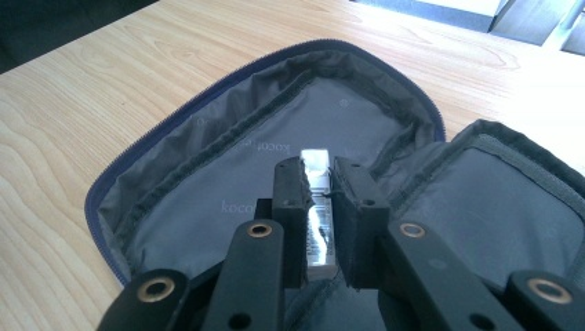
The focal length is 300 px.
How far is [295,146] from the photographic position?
216mm

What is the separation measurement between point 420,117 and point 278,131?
0.102 m

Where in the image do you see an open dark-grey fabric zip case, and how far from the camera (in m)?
(228, 186), 0.197 m

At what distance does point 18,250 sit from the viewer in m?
0.197

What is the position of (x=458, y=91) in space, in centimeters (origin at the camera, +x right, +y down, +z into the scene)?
(14.3, -6.3, 25.6)

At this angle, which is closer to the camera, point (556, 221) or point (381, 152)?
point (556, 221)

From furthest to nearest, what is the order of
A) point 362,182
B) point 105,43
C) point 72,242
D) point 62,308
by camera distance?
point 105,43 > point 72,242 > point 62,308 > point 362,182

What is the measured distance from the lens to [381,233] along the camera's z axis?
7.4 cm

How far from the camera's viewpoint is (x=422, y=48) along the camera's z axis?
0.301 m

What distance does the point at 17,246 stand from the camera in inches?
7.85

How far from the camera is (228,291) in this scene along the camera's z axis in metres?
0.052

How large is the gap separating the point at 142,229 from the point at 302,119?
0.132 meters

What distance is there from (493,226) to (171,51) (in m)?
0.346

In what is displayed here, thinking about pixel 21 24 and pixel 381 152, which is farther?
pixel 21 24

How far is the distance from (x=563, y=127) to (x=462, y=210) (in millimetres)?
142

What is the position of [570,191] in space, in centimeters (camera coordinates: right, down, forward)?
(15.8, 1.5, 16.9)

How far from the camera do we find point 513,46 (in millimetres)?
290

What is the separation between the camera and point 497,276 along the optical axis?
13.8 centimetres
